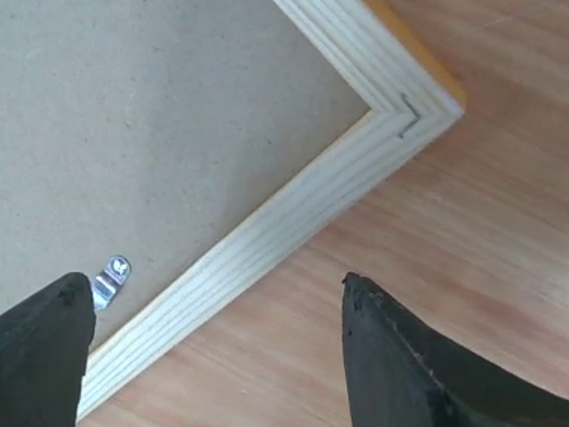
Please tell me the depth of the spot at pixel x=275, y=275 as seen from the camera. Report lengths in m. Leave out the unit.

0.197

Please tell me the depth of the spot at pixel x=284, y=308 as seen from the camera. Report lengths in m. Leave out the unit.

0.201

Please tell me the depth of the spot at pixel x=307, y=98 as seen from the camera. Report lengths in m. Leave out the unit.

0.168

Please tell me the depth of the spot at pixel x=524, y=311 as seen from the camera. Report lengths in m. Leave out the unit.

0.178

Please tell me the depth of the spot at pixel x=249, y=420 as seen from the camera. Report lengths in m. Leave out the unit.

0.223

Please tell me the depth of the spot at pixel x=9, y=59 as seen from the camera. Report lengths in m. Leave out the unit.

0.187

